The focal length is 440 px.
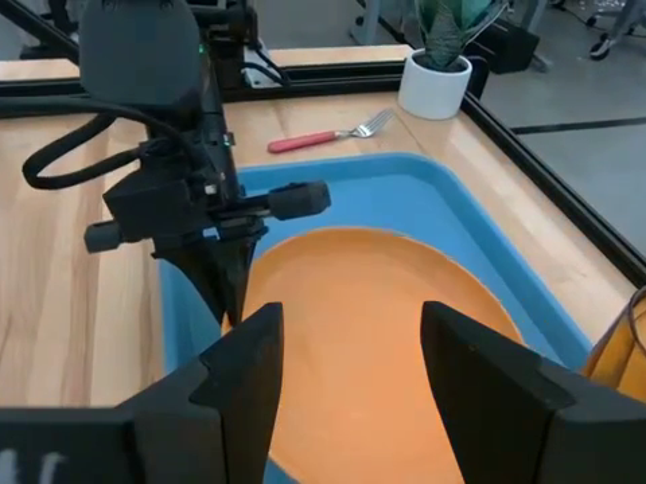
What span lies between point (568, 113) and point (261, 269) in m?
2.570

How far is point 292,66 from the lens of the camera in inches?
27.37

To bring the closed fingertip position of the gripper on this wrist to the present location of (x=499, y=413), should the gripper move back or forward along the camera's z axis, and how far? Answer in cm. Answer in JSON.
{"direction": "back", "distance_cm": 3.9}

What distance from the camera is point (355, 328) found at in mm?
347

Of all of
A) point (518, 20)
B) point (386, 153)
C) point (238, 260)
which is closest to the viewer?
point (238, 260)

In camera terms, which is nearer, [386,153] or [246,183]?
[246,183]

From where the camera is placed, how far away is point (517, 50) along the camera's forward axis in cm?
261.9

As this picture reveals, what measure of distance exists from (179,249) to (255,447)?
0.770 feet

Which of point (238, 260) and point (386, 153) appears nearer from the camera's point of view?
point (238, 260)

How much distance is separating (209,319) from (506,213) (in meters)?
0.357

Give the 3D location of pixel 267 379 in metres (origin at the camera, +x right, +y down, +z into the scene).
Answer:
(-0.011, 0.026, 0.083)

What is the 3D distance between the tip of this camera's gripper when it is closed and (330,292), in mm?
250

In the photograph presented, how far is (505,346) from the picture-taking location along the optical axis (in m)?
0.080

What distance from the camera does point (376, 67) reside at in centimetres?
71.5

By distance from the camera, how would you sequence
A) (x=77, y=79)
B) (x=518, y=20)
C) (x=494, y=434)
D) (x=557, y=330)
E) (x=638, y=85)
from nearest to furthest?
(x=494, y=434) < (x=557, y=330) < (x=77, y=79) < (x=638, y=85) < (x=518, y=20)

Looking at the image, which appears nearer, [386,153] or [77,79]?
[386,153]

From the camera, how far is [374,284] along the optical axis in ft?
1.217

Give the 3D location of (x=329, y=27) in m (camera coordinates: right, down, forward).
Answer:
(0.038, -1.426, 2.901)

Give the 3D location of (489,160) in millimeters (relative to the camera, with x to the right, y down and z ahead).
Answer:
(221, -109, 589)

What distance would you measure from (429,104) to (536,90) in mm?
2302

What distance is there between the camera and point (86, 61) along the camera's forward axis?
0.210 m

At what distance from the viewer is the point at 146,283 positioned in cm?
39.6

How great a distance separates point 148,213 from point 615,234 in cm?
48.5

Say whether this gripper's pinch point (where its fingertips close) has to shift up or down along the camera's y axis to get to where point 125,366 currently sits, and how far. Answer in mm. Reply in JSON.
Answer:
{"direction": "down", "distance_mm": 79}

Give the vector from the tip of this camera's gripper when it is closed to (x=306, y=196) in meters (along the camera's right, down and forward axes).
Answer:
(-0.018, -0.048, 0.174)

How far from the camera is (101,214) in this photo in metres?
0.451

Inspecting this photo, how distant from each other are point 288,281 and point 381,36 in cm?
289.9
